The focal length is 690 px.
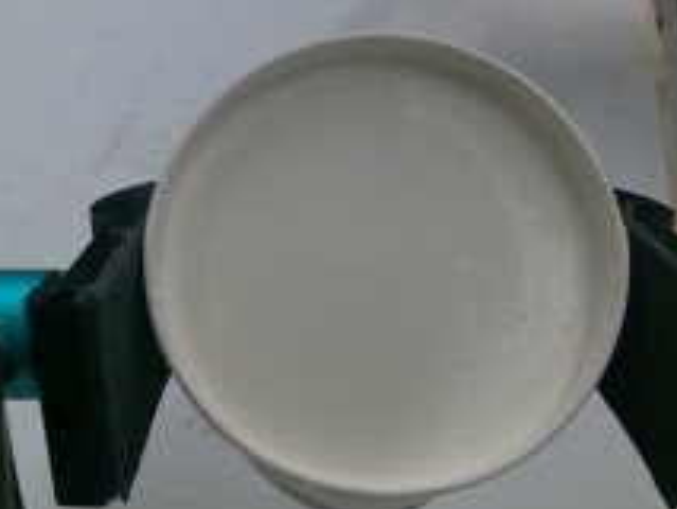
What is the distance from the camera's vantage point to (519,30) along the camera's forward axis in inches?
17.84

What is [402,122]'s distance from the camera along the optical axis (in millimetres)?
86

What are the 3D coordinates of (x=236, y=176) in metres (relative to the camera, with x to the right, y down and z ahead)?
(-0.013, -0.010, 0.084)

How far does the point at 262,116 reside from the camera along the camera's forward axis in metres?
0.084

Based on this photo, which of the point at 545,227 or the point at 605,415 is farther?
the point at 605,415

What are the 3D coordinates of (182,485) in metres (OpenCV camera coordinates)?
(-0.048, 0.070, 0.211)

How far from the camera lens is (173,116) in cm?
34.0

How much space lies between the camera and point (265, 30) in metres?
0.410

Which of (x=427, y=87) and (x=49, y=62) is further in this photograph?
(x=49, y=62)

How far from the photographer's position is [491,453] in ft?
0.256

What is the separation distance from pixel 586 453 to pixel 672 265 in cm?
17.3

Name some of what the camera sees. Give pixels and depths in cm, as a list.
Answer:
- cup [386, 265]: 8.4 cm

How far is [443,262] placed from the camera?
84mm

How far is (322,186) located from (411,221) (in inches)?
0.46

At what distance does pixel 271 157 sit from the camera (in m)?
0.085

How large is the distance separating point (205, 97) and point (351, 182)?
28.8 cm

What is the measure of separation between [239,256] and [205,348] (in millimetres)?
12

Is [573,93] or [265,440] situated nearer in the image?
[265,440]
